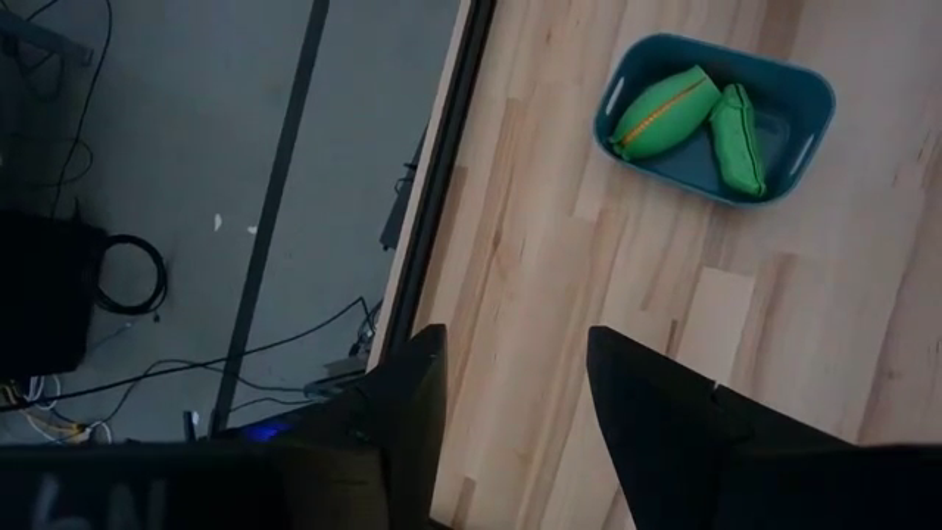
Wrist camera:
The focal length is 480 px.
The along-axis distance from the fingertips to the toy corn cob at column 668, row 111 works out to thirty-one centimetres.
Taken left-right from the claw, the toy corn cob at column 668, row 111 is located fifteen centimetres right.
